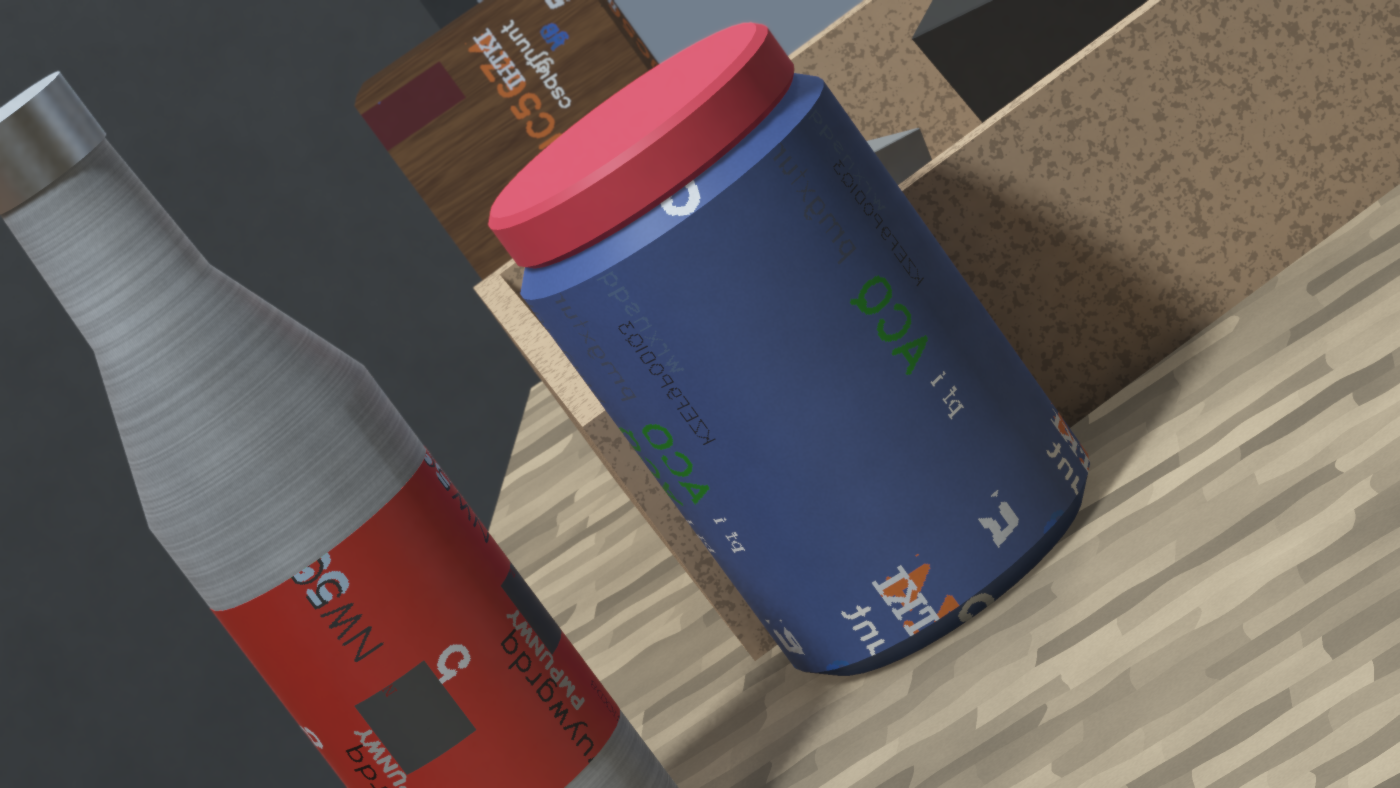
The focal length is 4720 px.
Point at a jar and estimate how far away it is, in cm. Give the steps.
Pixel: (792, 354)
Edge pixels: (609, 99), (976, 613)
Span in the image = √((976 − 609)² + (613 − 99)²) = 632 px
Real span ≈ 15.4 cm
Depth = focal length × real span ÷ span in the image = 4720 × 15.4 ÷ 632 = 115.0 cm
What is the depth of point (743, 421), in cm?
109.3
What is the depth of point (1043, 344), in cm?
118.9
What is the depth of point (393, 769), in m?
1.04
